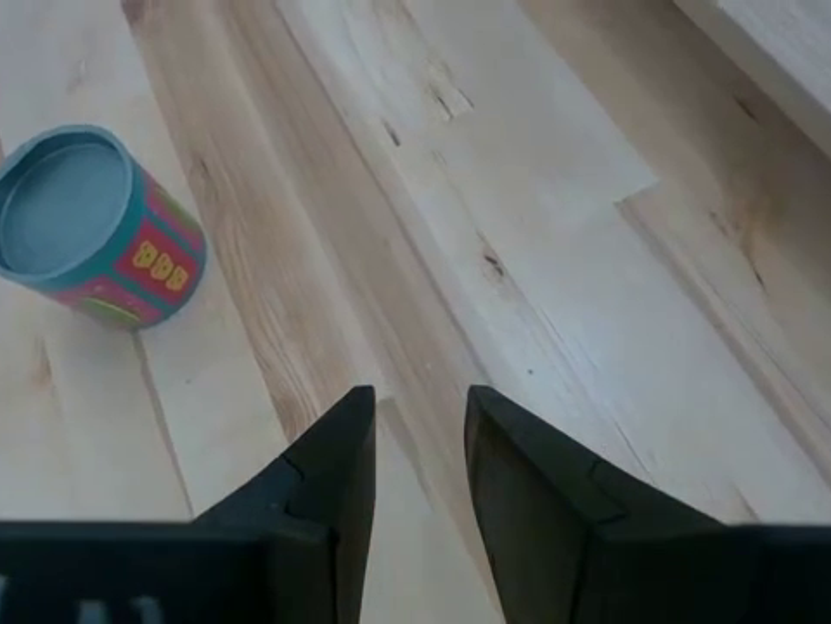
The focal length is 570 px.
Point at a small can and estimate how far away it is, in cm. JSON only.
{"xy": [87, 234], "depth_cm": 20.4}
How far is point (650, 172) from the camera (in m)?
0.224
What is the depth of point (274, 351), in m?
0.228
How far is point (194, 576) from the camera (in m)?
0.035
